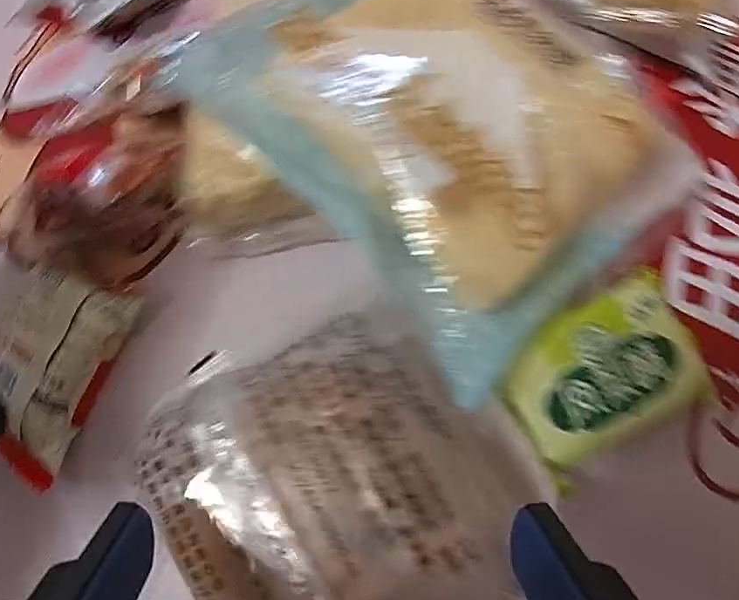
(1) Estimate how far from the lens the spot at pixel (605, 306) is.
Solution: About 140 mm from the camera.
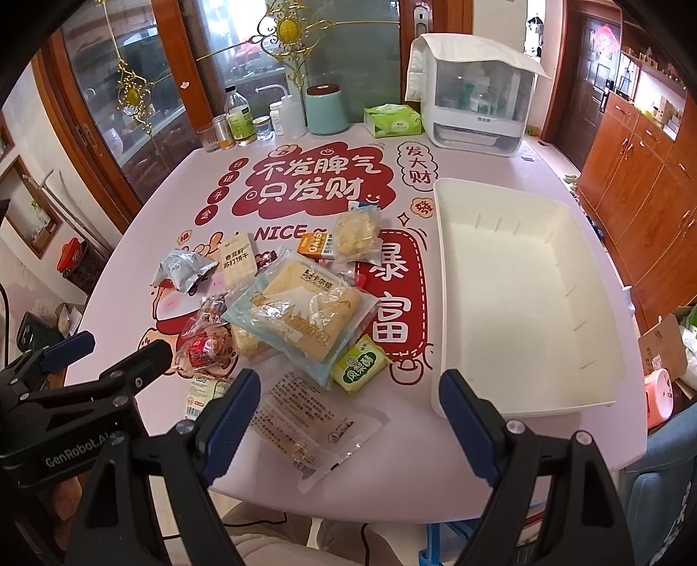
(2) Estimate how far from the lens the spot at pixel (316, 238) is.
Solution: About 373 mm from the camera.
